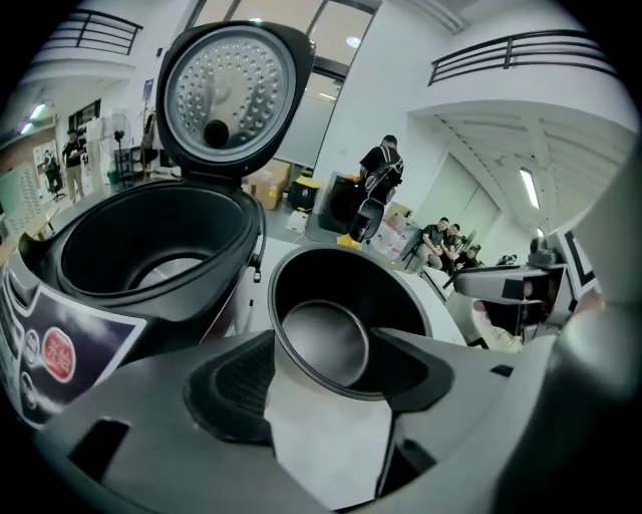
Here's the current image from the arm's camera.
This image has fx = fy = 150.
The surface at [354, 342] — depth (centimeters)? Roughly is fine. 27 centimeters
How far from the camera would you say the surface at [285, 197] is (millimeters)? 2875 millimeters
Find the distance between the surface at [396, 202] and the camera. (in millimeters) 2881 millimeters
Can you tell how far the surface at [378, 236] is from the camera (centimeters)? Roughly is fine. 255 centimeters
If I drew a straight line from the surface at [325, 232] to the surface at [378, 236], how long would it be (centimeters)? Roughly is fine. 98 centimeters
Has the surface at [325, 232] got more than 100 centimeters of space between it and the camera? Yes
